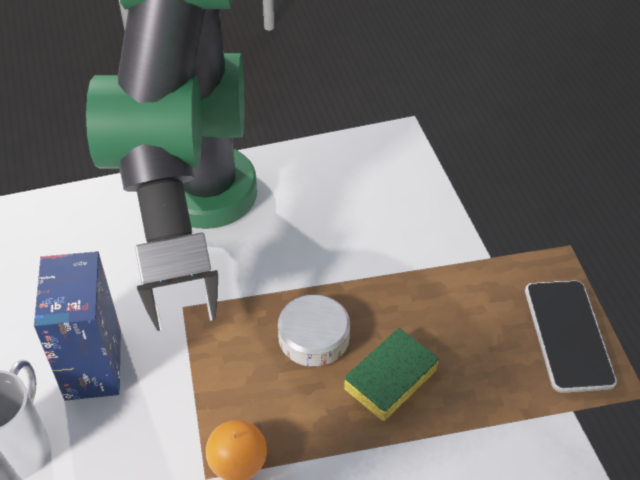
Along the depth axis, the spot at (580, 113) lies beyond the sponge at (391, 373) by 1264 mm.
Of the spot at (321, 263) and the box at (78, 325), the one with the larger depth is the spot at (321, 263).
The camera is separated from the spot at (108, 393) by 1016 mm.
The range from the camera to the can at (314, 330) is 1040 mm.
